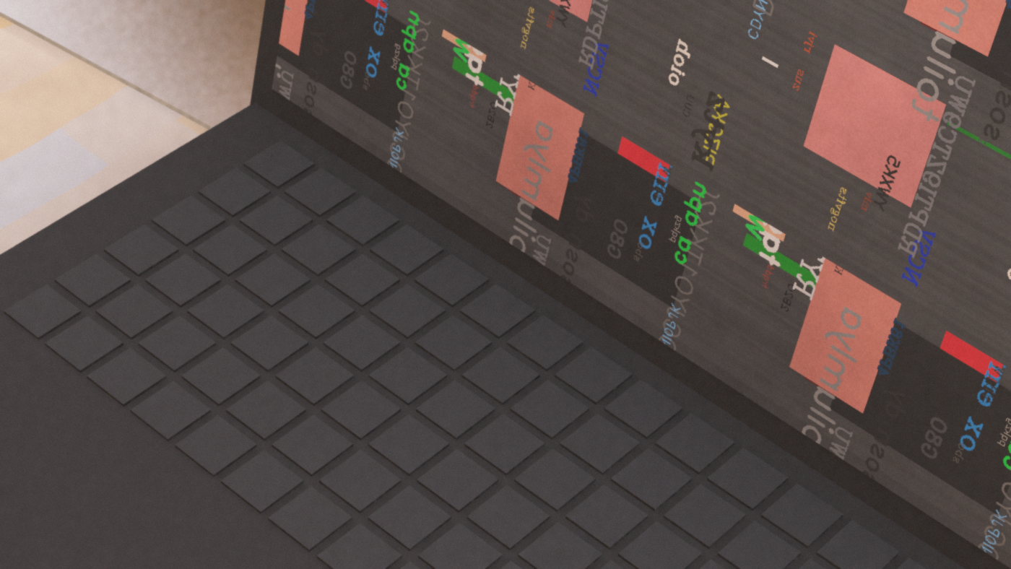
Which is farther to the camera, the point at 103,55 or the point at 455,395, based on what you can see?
the point at 103,55

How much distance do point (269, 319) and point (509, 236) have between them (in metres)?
0.077

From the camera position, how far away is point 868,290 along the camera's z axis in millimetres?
598

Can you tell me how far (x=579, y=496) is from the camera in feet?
2.036

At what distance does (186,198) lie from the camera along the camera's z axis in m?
0.703

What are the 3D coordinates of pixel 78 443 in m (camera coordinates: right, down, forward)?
(-0.119, 0.044, 0.628)

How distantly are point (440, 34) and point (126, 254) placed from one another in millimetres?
117

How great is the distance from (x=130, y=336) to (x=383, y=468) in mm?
90

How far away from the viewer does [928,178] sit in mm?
575

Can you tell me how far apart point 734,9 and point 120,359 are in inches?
7.99

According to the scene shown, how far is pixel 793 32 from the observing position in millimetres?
588

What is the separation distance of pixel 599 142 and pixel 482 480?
0.338 ft

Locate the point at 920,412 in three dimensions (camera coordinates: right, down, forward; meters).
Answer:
(0.110, 0.034, 0.600)

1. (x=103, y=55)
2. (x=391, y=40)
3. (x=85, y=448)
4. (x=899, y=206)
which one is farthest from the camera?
(x=103, y=55)

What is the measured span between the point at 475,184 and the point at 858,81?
14.6cm

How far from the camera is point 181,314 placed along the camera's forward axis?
0.667 m

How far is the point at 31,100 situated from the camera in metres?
0.759

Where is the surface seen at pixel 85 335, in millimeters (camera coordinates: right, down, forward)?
(-123, 15, 658)

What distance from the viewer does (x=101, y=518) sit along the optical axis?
60.9cm

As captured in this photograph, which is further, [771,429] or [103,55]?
[103,55]

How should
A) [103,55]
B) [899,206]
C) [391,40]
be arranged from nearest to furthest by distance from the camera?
[899,206], [391,40], [103,55]

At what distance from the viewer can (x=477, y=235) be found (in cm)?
69.1

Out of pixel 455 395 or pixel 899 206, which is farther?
pixel 455 395
